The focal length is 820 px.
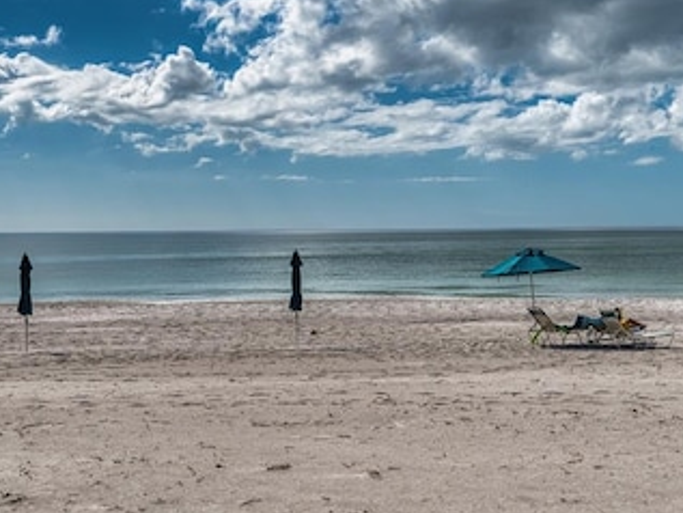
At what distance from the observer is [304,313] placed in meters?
28.2

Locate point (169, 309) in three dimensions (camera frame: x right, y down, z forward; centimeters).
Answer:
(-641, 197, 3086)

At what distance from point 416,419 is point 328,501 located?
11.3 ft

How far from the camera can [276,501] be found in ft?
22.4

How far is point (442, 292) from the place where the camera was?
130ft

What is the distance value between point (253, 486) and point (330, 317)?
19083 millimetres

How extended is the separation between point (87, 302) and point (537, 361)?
2416 centimetres

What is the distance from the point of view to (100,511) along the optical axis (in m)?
6.65

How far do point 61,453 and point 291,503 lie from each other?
10.1 ft

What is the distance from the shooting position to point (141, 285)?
50708 mm

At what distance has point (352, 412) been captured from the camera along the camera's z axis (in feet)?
34.6

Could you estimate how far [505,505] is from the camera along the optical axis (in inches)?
257

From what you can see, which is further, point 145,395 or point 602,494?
point 145,395

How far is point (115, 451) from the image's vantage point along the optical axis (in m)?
8.66

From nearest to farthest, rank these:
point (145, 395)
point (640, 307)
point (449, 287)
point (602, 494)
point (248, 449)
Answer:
point (602, 494) < point (248, 449) < point (145, 395) < point (640, 307) < point (449, 287)

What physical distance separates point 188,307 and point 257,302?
3.04m

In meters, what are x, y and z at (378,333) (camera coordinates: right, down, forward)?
(0.98, 2.02, 21.56)

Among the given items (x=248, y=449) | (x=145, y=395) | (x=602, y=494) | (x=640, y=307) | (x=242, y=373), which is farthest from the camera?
(x=640, y=307)

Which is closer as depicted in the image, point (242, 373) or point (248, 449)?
point (248, 449)

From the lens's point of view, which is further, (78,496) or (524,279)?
(524,279)

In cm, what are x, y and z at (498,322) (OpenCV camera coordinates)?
(466, 195, 2392)

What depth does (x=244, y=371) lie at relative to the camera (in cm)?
1484

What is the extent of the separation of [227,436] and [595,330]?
10699 millimetres
